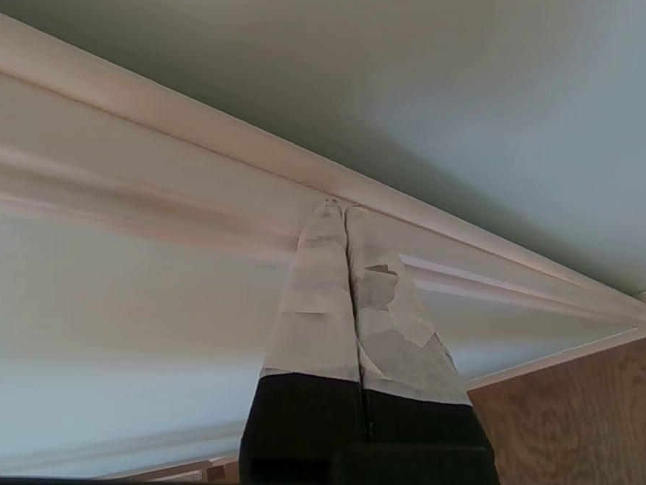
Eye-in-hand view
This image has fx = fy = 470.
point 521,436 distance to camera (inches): 32.9
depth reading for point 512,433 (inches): 33.3
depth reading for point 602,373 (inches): 30.8
